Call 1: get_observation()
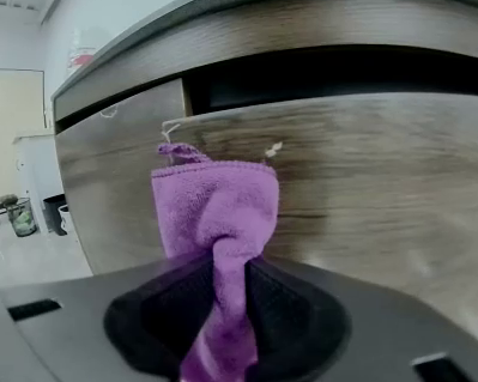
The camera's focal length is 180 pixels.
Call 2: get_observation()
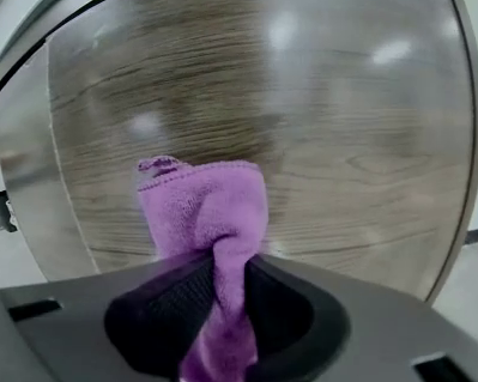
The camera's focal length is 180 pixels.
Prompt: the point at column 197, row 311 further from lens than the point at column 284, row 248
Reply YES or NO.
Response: NO.

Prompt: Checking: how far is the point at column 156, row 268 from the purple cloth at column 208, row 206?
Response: Roughly 0.045 meters.

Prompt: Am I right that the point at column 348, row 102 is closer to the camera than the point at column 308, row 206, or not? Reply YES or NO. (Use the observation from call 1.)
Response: YES.

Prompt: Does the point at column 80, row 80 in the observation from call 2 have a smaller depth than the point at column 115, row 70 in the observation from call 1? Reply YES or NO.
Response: YES.

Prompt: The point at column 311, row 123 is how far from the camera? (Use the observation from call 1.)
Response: Roughly 0.091 meters.

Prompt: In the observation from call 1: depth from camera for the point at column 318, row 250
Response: Roughly 0.110 meters.

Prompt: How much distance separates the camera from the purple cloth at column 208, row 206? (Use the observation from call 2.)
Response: Roughly 0.107 meters.

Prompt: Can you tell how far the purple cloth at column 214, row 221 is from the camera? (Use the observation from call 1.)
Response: Roughly 0.104 meters.

